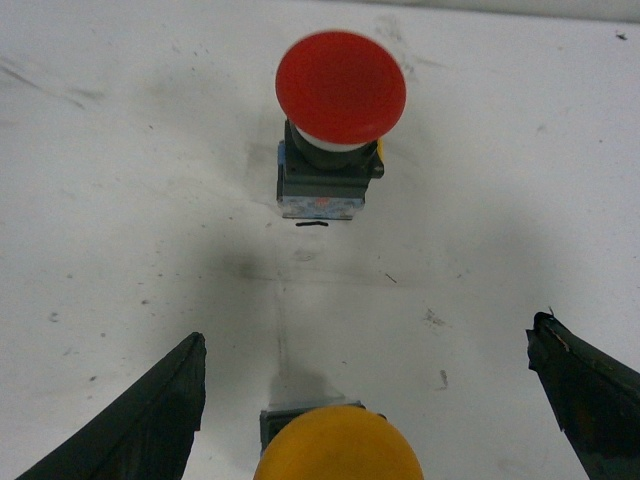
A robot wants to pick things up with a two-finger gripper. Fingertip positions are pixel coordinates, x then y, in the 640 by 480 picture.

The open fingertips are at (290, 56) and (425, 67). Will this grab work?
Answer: No

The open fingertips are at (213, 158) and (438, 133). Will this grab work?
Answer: Yes

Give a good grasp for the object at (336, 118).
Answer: [[247, 117], [411, 156]]

